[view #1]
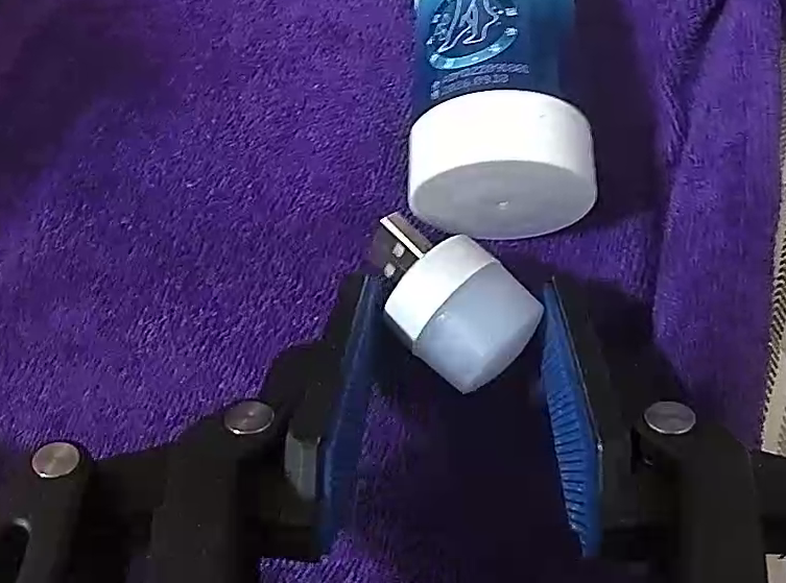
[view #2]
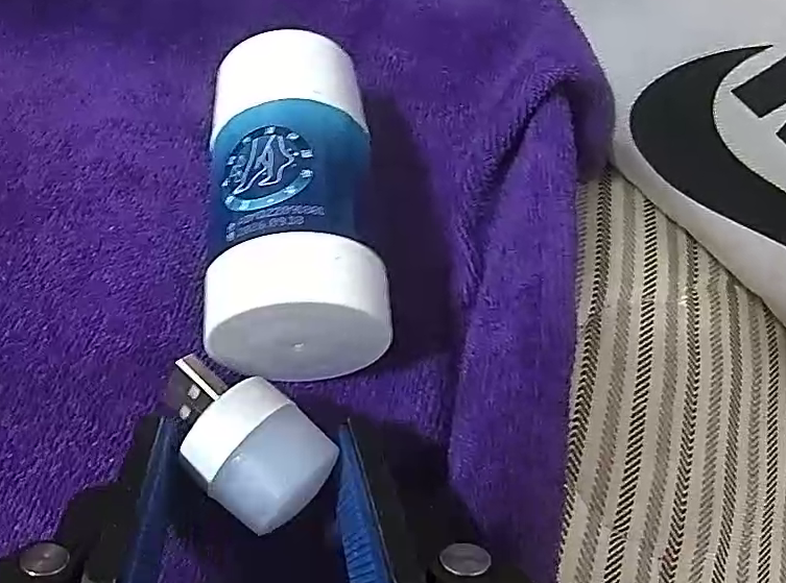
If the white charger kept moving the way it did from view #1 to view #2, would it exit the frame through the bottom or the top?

the bottom

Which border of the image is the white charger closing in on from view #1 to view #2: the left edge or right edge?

left edge

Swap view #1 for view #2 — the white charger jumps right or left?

left

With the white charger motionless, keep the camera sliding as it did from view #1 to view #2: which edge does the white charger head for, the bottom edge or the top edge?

the bottom edge

